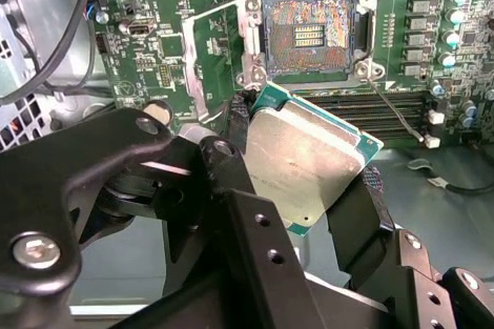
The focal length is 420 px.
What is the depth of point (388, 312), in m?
0.093
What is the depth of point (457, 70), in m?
0.285
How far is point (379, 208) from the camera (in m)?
0.132
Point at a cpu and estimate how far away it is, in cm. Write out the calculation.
Position in the image: (304, 162)
Edges: (250, 110), (343, 192)
Apparent span = sqrt((343 - 250)^2 + (192 - 110)^2) = 124 px
Real span ≈ 4.4 cm
Distance = focal length * real span / apparent span = 420 * 4.4 / 124 = 14.9 cm
